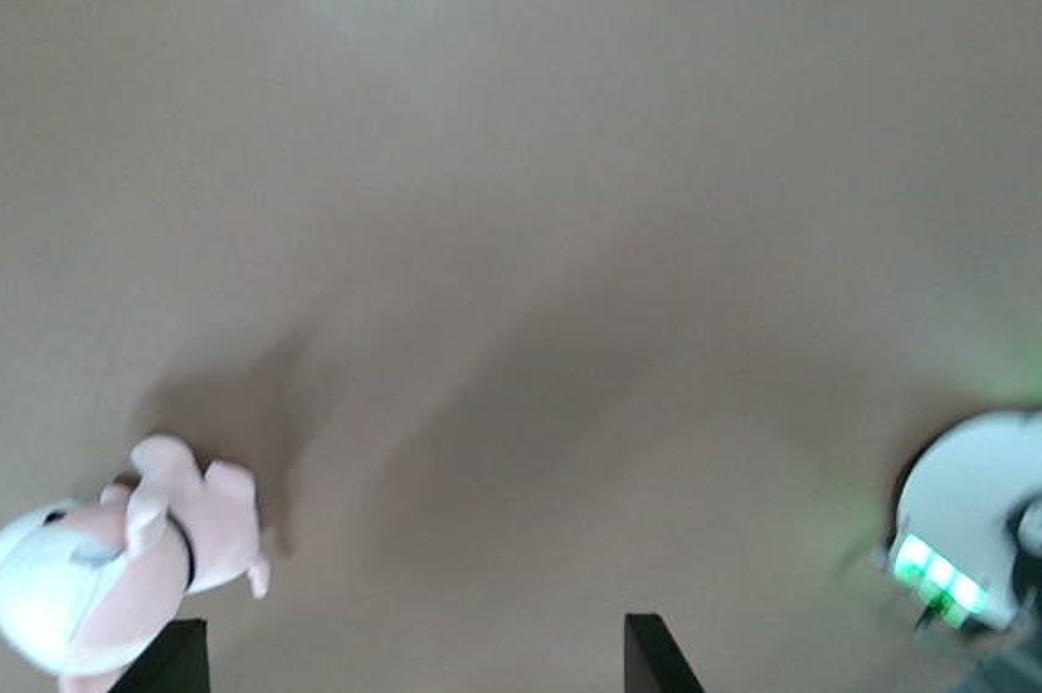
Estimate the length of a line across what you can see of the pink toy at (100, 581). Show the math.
Actual size ≈ 18.8 cm
Edge pixels: (8, 640), (255, 485)
Size in the image = √((255 − 8)² + (640 − 485)²) = 292 px
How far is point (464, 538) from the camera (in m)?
0.597
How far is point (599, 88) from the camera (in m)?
0.478
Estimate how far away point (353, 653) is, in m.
0.630
